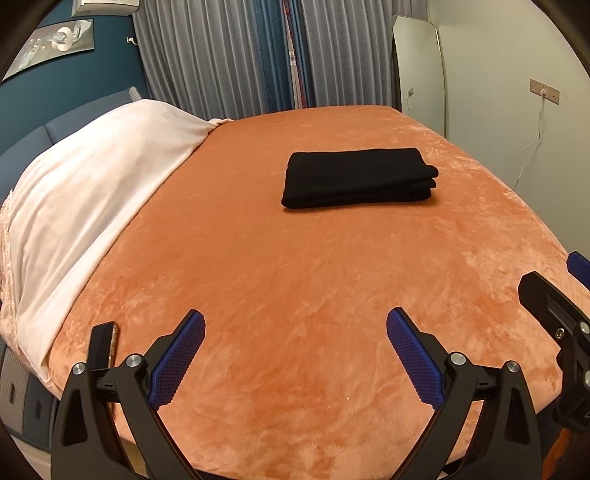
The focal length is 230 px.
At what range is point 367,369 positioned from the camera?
193mm

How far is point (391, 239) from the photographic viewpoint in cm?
33.1

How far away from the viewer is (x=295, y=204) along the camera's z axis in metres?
0.424

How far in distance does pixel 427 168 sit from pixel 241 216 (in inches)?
15.62

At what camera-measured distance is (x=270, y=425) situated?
6.30 inches

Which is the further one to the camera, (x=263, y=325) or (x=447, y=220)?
(x=447, y=220)

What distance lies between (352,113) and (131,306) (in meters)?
1.290

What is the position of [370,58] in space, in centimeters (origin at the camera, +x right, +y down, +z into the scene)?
(61.9, -160.8, 137.5)

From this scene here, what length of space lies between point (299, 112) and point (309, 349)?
1.452m

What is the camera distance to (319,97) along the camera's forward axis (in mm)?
1676

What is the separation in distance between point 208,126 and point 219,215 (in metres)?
1.092

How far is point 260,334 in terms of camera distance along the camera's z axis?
9.45 inches

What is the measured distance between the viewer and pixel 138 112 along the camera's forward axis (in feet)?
2.338

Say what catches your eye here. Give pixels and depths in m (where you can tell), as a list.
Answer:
- black pants (357,177): 0.425 m
- white cover (85,207)
- phone (105,345)
- tall mirror (417,69)
- orange blanket (295,280): 0.299 m

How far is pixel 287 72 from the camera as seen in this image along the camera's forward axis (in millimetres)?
1529

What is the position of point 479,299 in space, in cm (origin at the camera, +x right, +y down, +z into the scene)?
(23.3, 6.6, 21.9)

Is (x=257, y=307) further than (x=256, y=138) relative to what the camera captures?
No

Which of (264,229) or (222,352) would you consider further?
(264,229)
